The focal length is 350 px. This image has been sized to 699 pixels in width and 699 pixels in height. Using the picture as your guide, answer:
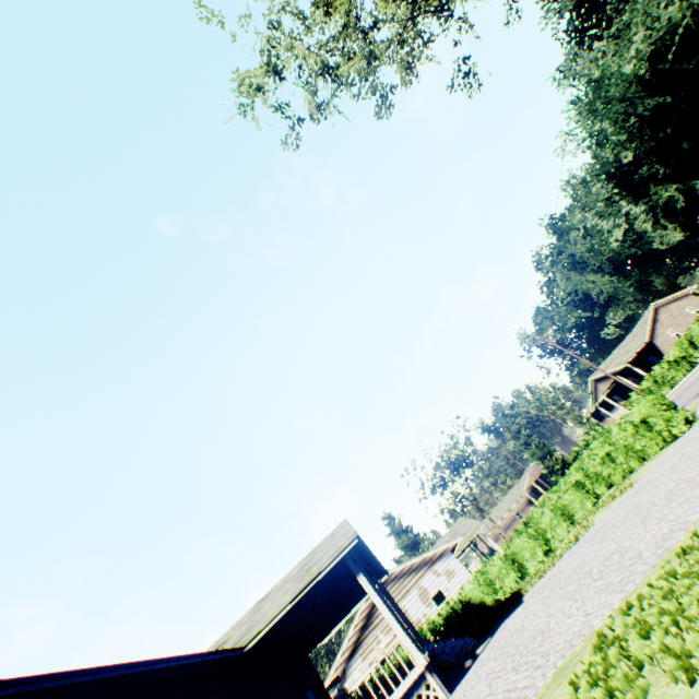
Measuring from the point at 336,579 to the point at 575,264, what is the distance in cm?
8772

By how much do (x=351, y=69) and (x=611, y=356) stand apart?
48274 mm

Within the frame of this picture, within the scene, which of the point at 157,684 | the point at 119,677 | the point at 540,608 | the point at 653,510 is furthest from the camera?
the point at 540,608

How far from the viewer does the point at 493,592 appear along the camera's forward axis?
20500 mm

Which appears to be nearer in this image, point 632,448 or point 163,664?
point 163,664

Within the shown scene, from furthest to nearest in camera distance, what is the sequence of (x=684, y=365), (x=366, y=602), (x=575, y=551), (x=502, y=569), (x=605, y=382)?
(x=605, y=382) > (x=684, y=365) > (x=366, y=602) > (x=502, y=569) > (x=575, y=551)

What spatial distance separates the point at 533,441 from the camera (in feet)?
185

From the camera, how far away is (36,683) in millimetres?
4695

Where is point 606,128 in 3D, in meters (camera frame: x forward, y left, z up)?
(51.16, -37.65, 32.37)

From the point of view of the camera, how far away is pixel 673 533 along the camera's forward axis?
236 inches

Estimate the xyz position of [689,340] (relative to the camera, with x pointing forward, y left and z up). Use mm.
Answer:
(29594, -28808, 786)

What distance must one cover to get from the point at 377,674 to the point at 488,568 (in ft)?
28.1

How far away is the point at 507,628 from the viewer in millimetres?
10523

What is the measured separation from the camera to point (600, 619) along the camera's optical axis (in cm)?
539

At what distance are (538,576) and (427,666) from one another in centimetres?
745

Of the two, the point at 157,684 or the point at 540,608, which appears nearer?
the point at 157,684

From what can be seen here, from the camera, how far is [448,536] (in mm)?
37094

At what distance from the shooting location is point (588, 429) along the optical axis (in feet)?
250

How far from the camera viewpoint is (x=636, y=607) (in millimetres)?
3740

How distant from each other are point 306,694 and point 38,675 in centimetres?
1444

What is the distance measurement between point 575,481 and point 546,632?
20.5m

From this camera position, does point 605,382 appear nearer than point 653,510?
No

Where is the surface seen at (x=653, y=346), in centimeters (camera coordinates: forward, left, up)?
(4234, -3685, 33)
